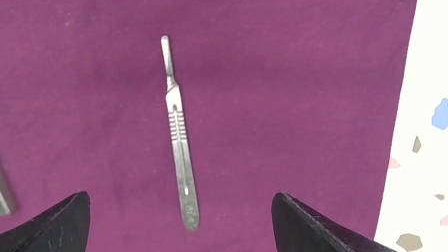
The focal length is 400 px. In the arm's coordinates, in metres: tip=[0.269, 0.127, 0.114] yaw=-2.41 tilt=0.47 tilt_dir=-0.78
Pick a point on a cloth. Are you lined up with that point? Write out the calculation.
Cloth: at (283, 8)
Where the gripper would land: (187, 118)
Gap right in the picture ≈ 0.052 m
Gap up in the picture ≈ 0.064 m
Picture right, in the arm's axes = (cos(yaw), sin(yaw)) = (cos(-2.41), sin(-2.41)) = (-0.744, -0.668)
Picture up, in the arm's axes = (-sin(yaw), cos(yaw)) = (0.668, -0.744)
Move = gap right × picture right + gap up × picture up = 0.052 × (-0.744, -0.668) + 0.064 × (0.668, -0.744) = (0.004, -0.082) m
New position = tip + move = (0.269, 0.127) + (0.004, -0.082) = (0.273, 0.045) m
Distance to move = √(0.004² + (-0.082)²) = 0.082 m
Lined up (within 0.02 m)? 0.082 ≥ 0.02, so no
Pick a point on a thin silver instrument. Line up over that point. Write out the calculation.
Thin silver instrument: at (190, 213)
Where the gripper would land: (187, 118)
Gap right in the picture ≈ 0.003 m
Gap up in the picture ≈ -0.071 m
Picture right, in the arm's axes = (cos(yaw), sin(yaw)) = (cos(-2.41), sin(-2.41)) = (-0.744, -0.668)
Picture up, in the arm's axes = (-sin(yaw), cos(yaw)) = (0.668, -0.744)
Move = gap right × picture right + gap up × picture up = 0.003 × (-0.744, -0.668) + (-0.071) × (0.668, -0.744) = (-0.050, 0.051) m
New position = tip + move = (0.269, 0.127) + (-0.050, 0.051) = (0.219, 0.178) m
Distance to move = √((-0.050)² + 0.051²) = 0.071 m
Lined up before moving (within 0.02 m)? 0.071 ≥ 0.02, so no
